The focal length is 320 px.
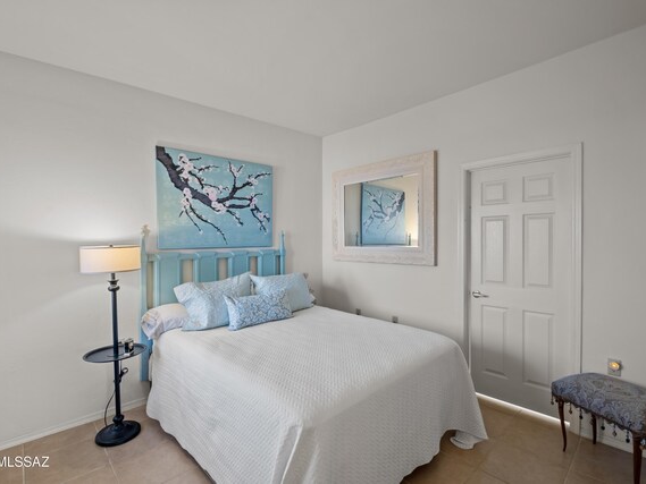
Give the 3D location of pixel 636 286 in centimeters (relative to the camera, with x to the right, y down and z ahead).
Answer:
(198, 28, 207)

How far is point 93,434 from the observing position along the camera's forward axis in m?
2.25

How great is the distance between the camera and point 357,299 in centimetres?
373

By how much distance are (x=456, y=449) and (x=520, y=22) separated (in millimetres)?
2709

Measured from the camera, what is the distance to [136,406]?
2.61m

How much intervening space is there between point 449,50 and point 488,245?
1.56 m

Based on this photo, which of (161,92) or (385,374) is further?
(161,92)

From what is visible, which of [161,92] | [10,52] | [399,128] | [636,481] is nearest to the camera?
[636,481]

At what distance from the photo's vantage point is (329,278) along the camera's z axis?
4.04 meters

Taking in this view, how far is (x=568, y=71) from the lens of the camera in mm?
2299

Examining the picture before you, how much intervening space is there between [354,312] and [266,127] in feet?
7.73

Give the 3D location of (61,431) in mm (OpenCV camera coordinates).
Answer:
(-1934, 1403, 2279)

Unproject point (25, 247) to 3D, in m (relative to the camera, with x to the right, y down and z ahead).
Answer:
(-2.09, 0.04, 2.16)

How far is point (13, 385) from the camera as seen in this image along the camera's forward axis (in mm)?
2116

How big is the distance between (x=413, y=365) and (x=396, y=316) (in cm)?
149

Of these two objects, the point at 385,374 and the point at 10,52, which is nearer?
the point at 385,374

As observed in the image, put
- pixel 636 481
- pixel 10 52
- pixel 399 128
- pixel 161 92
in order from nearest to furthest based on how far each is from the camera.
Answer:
pixel 636 481
pixel 10 52
pixel 161 92
pixel 399 128

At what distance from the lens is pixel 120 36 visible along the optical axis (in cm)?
198

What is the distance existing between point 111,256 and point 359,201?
8.25 feet

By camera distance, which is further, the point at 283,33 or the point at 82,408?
the point at 82,408

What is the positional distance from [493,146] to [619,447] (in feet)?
7.41

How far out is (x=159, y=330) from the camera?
242cm

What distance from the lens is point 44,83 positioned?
2230 mm
